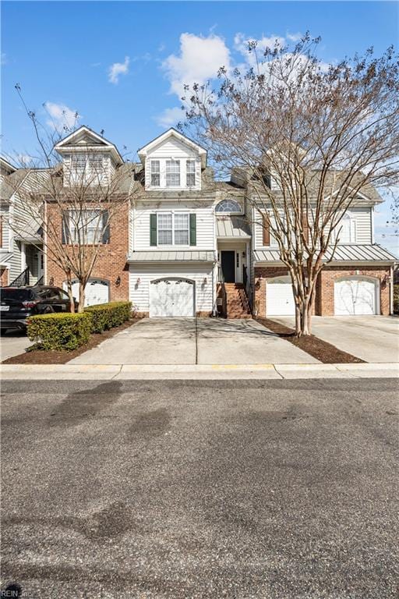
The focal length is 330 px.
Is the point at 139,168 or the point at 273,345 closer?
the point at 273,345

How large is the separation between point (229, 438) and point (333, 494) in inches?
52.0

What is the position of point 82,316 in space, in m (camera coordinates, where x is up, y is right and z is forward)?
(-0.49, -3.43, 9.50)

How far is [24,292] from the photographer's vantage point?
1141 cm

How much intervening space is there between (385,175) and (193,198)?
10.1 meters

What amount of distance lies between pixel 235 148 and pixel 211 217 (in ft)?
25.9

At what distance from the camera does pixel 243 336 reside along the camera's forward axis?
38.3ft

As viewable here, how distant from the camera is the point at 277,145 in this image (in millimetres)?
9727

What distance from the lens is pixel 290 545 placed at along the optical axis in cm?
221

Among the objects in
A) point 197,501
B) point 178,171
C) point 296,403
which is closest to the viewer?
point 197,501

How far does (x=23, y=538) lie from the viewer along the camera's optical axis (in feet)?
7.48

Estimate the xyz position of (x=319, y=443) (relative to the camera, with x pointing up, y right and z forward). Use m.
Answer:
(-1.65, 1.38, 3.74)

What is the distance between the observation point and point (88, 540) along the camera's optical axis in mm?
2256

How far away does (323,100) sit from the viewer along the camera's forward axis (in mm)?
8562

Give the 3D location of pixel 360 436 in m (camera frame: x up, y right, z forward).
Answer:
(-1.65, 1.94, 3.92)

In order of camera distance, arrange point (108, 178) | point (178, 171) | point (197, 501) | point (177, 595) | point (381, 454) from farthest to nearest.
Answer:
point (178, 171) > point (108, 178) > point (381, 454) > point (197, 501) > point (177, 595)

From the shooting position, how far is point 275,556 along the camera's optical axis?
212cm

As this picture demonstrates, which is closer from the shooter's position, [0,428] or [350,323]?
[0,428]

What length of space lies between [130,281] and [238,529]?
53.0ft

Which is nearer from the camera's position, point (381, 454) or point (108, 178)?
point (381, 454)

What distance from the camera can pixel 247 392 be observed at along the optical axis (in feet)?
18.7

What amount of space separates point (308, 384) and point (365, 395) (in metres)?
1.01

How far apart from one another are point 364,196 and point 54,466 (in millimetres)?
20904
